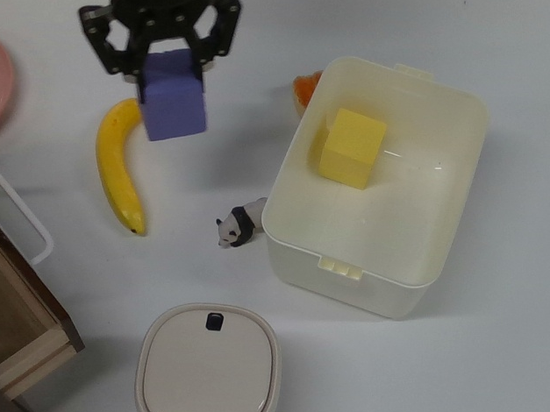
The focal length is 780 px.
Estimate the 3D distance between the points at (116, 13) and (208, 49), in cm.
9.5
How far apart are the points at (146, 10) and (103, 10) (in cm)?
3.7
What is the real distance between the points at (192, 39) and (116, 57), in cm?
6.9
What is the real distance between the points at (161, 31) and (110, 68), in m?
0.058
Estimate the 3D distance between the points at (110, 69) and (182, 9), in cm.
8.6
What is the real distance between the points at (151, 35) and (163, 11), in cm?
2.3
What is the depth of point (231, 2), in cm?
67.8
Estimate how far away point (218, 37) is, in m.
0.704
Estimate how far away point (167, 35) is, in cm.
68.4
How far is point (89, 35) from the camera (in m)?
0.659
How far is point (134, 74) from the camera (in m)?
0.706
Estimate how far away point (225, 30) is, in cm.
69.7
